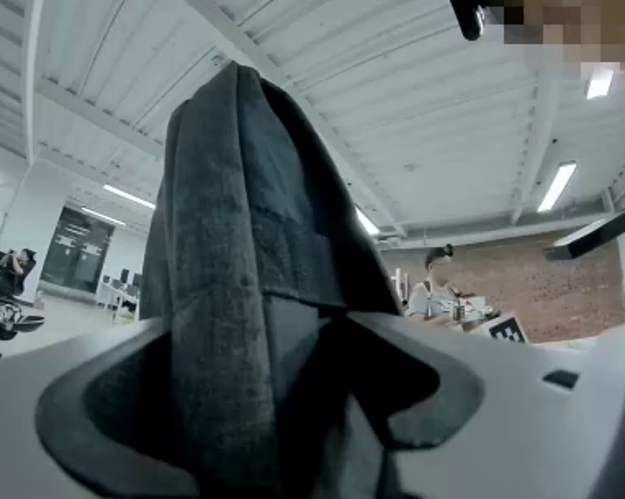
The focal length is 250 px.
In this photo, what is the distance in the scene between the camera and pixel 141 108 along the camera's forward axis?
184.9cm

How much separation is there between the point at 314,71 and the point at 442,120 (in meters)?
1.211

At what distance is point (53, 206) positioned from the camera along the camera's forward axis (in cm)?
341.1

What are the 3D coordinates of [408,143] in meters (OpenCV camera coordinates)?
(0.984, -1.018, 2.285)

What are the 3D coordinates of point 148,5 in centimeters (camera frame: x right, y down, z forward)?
(-99.9, -153.1, 86.6)

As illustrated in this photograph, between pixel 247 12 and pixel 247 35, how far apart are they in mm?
173

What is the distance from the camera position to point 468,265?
457.7 centimetres

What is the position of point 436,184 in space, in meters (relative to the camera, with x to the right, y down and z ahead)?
(1.608, -0.786, 3.019)

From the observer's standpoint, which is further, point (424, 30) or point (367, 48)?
point (367, 48)

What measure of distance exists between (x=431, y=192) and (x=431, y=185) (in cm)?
19.8

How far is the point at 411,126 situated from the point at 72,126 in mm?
3941

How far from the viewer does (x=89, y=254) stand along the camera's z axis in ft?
15.045

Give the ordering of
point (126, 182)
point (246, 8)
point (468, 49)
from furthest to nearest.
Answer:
point (126, 182)
point (468, 49)
point (246, 8)

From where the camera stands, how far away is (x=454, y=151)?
2.327 metres

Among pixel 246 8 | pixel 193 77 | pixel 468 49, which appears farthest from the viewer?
pixel 193 77

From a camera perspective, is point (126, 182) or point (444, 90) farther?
point (126, 182)

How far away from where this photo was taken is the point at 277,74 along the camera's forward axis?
57.71 inches

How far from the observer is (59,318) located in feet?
11.518

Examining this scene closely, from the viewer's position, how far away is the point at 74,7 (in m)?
0.686

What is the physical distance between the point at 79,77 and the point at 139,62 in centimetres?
83.1

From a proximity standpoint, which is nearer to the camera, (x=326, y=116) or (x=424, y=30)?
(x=424, y=30)

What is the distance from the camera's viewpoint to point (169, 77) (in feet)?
4.931

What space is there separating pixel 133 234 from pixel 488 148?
6.798 meters
